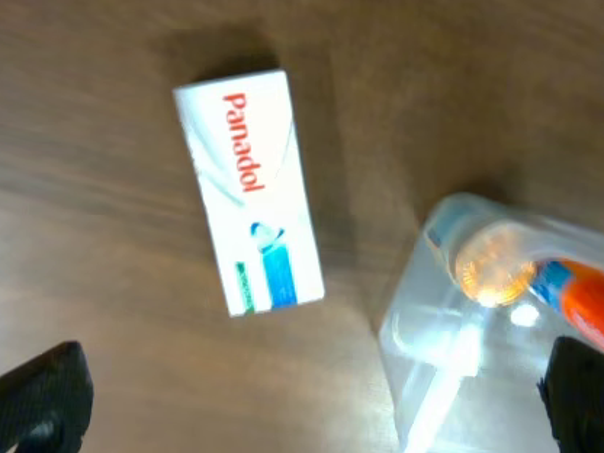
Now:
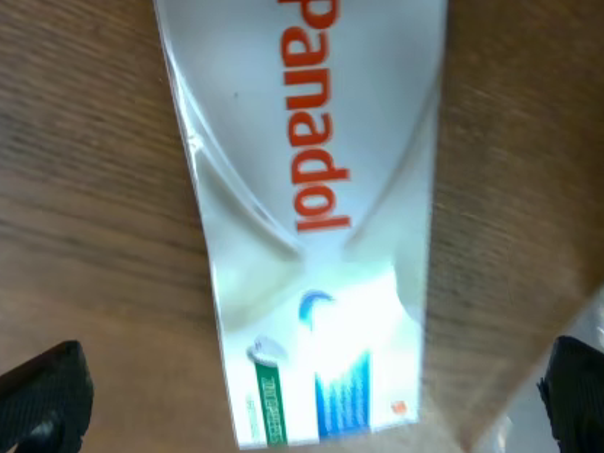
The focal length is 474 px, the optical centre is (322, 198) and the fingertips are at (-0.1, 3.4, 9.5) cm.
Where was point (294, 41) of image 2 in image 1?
[230, 114]
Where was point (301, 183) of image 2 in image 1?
[241, 171]
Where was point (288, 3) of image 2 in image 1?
[227, 101]
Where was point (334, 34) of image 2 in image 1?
[246, 110]
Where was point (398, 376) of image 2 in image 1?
[309, 271]
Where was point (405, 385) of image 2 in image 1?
[314, 278]
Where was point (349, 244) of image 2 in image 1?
[266, 197]
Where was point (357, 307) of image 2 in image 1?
[277, 227]
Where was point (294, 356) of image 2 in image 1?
[251, 254]
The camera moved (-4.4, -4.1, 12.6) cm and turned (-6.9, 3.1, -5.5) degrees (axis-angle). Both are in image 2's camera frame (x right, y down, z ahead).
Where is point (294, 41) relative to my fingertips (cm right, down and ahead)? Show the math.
In image 1: (230, 114)
Lens distortion: small
Without the rotation = (230, 114) rotated by (6.9, -3.1, 5.5) degrees = (212, 42)
Parallax in x = 212 - 294 = -82 px
Pixels from centre = 212 - 322 = -110 px
Depth = (focal length * move right - pixels from centre * move ahead) / parallax = (474 * (-4.4) - (-110) * 12.6) / (-82) = (-2085.6 - (-1386)) / (-82) = -699.6 / (-82) = 8.5 cm
Right of the camera = (x - centre x) * depth / focal length = (294 - 322) * 8.5 / 474 = -0.5 cm
Down from the camera = (y - centre y) * depth / focal length = (41 - 198) * 8.5 / 474 = -2.8 cm
Offset = (right, down, depth) - fingertips = (-0.5, -2.8, 8.5) - (-0.1, 3.4, 9.5) = (-0.4, -6.2, -1.0) cm
Is that point where the fingertips would close? no
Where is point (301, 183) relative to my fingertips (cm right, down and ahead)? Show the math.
In image 1: (241, 171)
Lens distortion: small
Without the rotation = (241, 171) rotated by (6.9, -3.1, 5.5) degrees = (219, 103)
Parallax in x = 219 - 301 = -82 px
Pixels from centre = 219 - 322 = -103 px
Depth = (focal length * move right - pixels from centre * move ahead) / parallax = (474 * (-4.4) - (-103) * 12.6) / (-82) = (-2085.6 - (-1297.8)) / (-82) = -787.8 / (-82) = 9.6 cm
Right of the camera = (x - centre x) * depth / focal length = (301 - 322) * 9.6 / 474 = -0.4 cm
Down from the camera = (y - centre y) * depth / focal length = (183 - 198) * 9.6 / 474 = -0.3 cm
Offset = (right, down, depth) - fingertips = (-0.4, -0.3, 9.6) - (-0.1, 3.4, 9.5) = (-0.3, -3.7, 0.1) cm
Is that point where the fingertips would close? no
